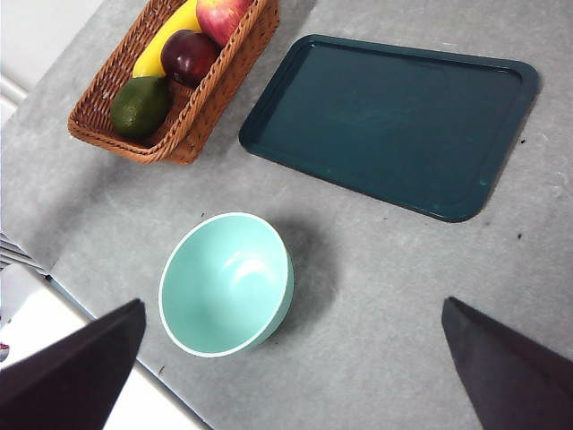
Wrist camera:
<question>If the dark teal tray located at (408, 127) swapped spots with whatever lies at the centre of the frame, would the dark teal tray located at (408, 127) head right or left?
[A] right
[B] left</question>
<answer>[B]</answer>
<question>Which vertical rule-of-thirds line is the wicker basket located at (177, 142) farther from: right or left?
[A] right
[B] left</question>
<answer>[A]</answer>
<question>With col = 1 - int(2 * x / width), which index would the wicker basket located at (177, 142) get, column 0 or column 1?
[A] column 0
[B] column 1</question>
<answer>[B]</answer>
